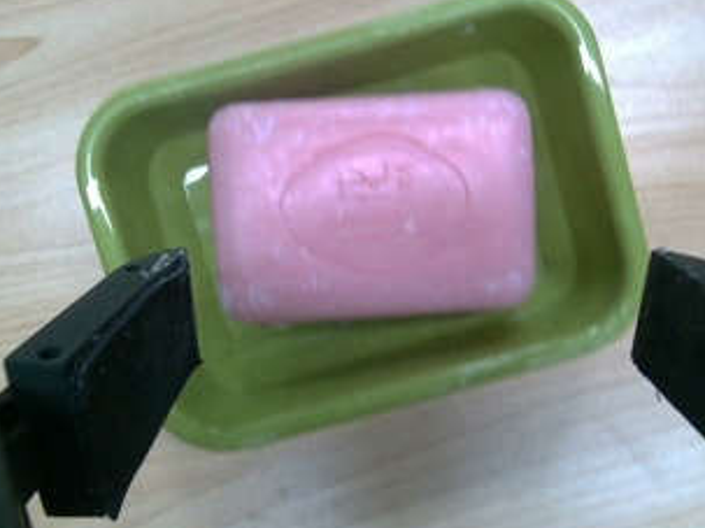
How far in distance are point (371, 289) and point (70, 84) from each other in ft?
0.39

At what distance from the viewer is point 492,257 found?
11.2 cm

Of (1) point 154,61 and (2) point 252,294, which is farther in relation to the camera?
(1) point 154,61

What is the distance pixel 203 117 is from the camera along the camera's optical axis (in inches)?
5.19

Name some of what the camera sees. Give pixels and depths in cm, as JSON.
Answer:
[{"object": "pink soap bar", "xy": [373, 203], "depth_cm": 11.1}, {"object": "green soap dish", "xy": [603, 161], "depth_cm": 12.0}]

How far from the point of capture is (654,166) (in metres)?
0.15

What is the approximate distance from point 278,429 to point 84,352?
0.225 ft

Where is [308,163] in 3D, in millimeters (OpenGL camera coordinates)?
(-10, 22, -111)

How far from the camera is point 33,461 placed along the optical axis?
0.211ft

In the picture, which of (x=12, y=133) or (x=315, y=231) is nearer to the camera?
(x=315, y=231)

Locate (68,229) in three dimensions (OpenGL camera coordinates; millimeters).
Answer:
(-88, 11, -158)

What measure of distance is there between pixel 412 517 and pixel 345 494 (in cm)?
2.3

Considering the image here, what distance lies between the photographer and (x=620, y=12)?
0.500 ft

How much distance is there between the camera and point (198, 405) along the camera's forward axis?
0.423 feet

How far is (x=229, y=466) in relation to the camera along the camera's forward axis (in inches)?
6.39

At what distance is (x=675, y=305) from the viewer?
0.268 ft

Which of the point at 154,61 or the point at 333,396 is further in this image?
the point at 154,61

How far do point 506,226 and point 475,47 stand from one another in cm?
5.3
